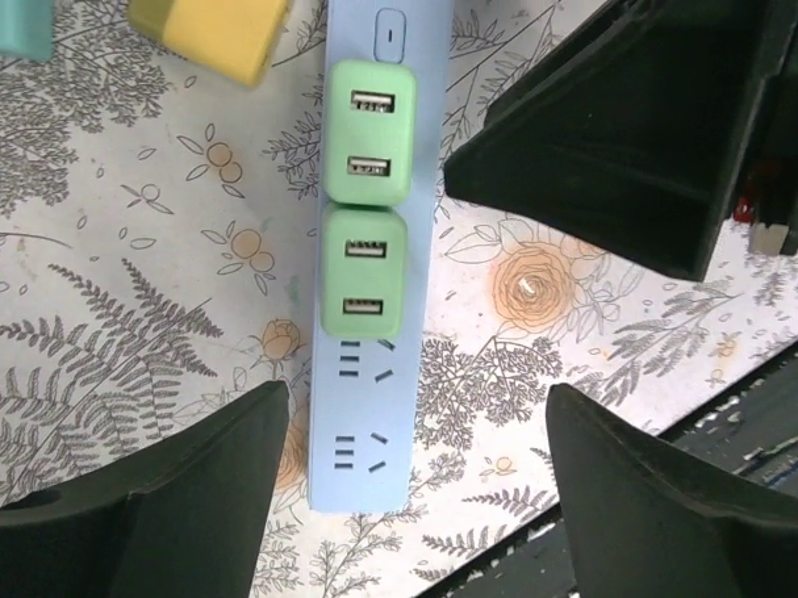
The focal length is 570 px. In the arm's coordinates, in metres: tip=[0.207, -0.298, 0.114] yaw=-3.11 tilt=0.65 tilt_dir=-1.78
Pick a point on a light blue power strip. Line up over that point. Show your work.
Light blue power strip: at (363, 384)
Going straight down, the gripper lands at: (376, 305)
Gap right in the picture ≈ -0.008 m
Gap up in the picture ≈ -0.027 m
Picture right, in the arm's axes = (cos(yaw), sin(yaw)) = (cos(-3.11), sin(-3.11)) = (-1.000, -0.032)
Picture up, in the arm's axes = (-sin(yaw), cos(yaw)) = (0.032, -1.000)
Move = gap right × picture right + gap up × picture up = -0.008 × (-1.000, -0.032) + (-0.027) × (0.032, -1.000) = (0.007, 0.027) m
New position = tip + move = (0.207, -0.298) + (0.007, 0.027) = (0.214, -0.271) m
Distance to move = √(0.007² + 0.027²) = 0.028 m
Lined up before moving (within 0.02 m)? 0.028 ≥ 0.02, so no
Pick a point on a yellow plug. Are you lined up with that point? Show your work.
Yellow plug: at (220, 32)
Going straight down, the gripper lands at: (376, 305)
Gap right in the picture ≈ -0.055 m
Gap up in the picture ≈ 0.103 m
Picture right, in the arm's axes = (cos(yaw), sin(yaw)) = (cos(-3.11), sin(-3.11)) = (-1.000, -0.032)
Picture up, in the arm's axes = (-sin(yaw), cos(yaw)) = (0.032, -1.000)
Move = gap right × picture right + gap up × picture up = -0.055 × (-1.000, -0.032) + 0.103 × (0.032, -1.000) = (0.058, -0.101) m
New position = tip + move = (0.207, -0.298) + (0.058, -0.101) = (0.265, -0.399) m
Distance to move = √(0.058² + (-0.101)²) = 0.116 m
Lined up (within 0.02 m)? 0.116 ≥ 0.02, so no
